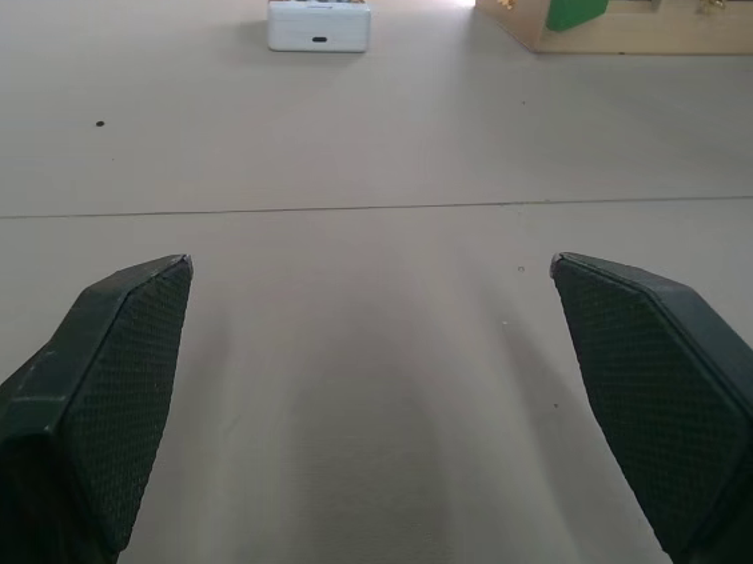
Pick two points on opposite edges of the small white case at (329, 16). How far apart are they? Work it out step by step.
Real size ≈ 6.0 cm
Endpoints: (267, 16), (370, 16)
Size in pixels = 370 − 267 = 103 px
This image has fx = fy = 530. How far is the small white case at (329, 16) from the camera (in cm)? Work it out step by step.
Depth = focal length × real size / size in pixels = 530 × 6.0 / 103 = 30.9 cm
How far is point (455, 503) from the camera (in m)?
0.10
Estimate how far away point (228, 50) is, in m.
0.32
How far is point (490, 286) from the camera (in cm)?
15.3
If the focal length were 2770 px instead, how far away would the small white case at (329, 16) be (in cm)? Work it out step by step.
Depth = focal length × real size / size in pixels = 2770 × 6.0 / 103 = 161.4 cm
